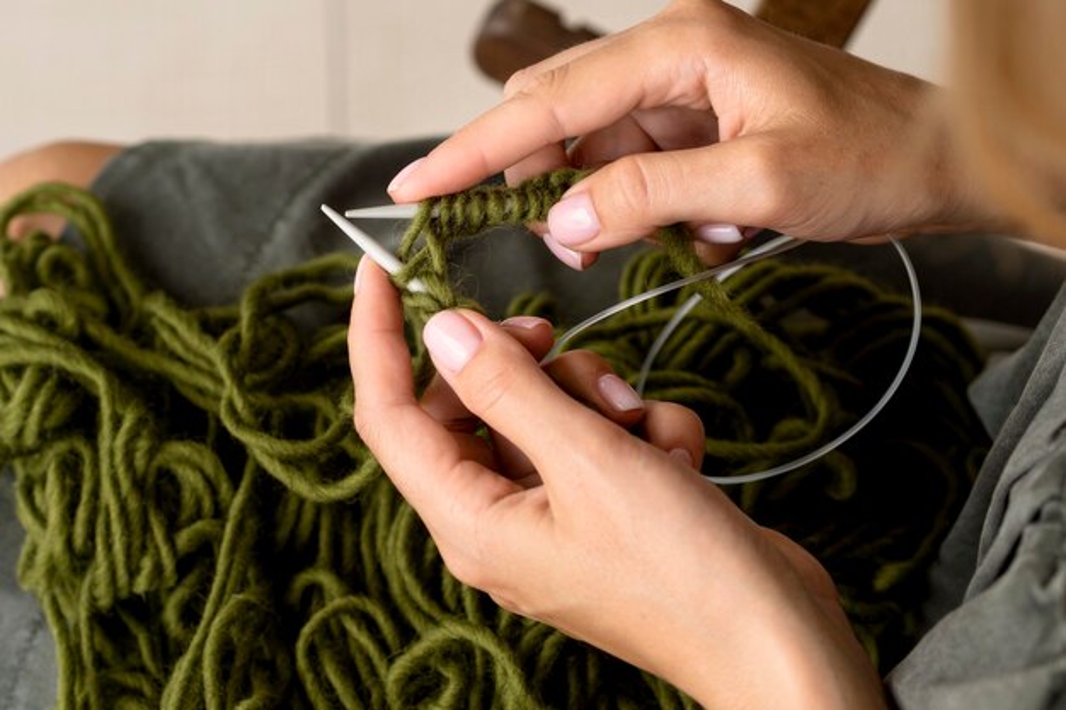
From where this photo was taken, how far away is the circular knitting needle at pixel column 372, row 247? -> Somewhere near 44.2 centimeters.
